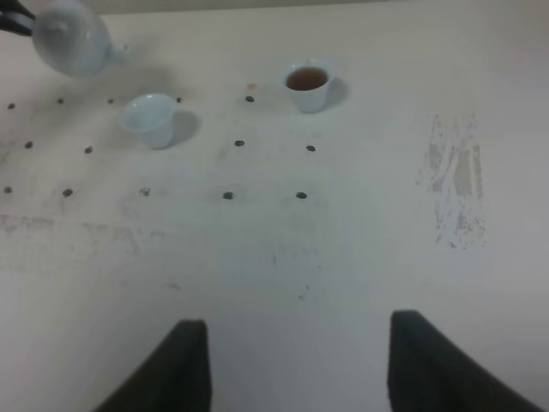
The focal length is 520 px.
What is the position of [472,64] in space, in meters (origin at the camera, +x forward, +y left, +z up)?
(0.575, -0.220, 0.159)

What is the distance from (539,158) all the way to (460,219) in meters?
0.10

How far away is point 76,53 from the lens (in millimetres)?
498

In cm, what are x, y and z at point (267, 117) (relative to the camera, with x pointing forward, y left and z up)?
(57.0, 0.6, 10.2)

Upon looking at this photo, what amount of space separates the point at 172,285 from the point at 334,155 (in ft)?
0.67

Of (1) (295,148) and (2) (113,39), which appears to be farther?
(2) (113,39)

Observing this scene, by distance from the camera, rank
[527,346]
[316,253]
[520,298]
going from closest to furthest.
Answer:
1. [527,346]
2. [520,298]
3. [316,253]

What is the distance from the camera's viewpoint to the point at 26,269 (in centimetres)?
47.8

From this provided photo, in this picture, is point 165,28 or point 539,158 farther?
point 165,28

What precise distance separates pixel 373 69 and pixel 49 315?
424mm

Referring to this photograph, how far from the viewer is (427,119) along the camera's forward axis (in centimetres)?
52.9

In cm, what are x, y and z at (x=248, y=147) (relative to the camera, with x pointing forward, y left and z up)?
(54.2, 2.6, 6.5)

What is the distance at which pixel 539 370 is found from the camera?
35.4 centimetres

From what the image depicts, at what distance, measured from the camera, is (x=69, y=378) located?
1.316 ft

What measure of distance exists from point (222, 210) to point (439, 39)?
1.116 ft

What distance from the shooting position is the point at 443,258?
16.59 inches

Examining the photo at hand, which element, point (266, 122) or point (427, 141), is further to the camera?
point (266, 122)

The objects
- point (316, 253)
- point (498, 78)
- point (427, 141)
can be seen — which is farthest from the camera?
point (498, 78)

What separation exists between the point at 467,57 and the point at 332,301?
1.132ft

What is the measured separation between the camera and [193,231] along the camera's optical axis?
0.48m

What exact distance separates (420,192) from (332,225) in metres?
0.09

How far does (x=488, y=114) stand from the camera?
0.52 meters

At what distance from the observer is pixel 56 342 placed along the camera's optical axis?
16.68 inches
